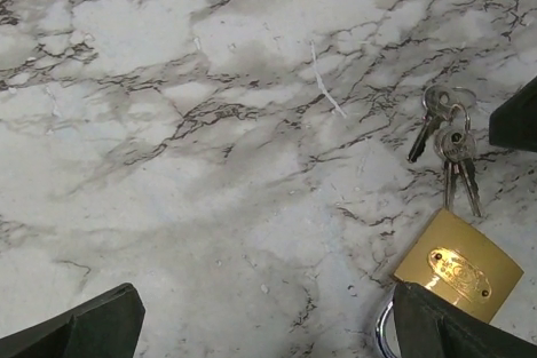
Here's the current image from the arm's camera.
Operator: With respect to the gripper, is the brass padlock located on the left or on the right?
[1] left [2] right
Robot: [2] right
Operator: How far ahead along the tool axis is the brass padlock from the TCP?
[1] 6.9 cm [2] 3.5 cm [3] 5.0 cm
Robot: [2] 3.5 cm
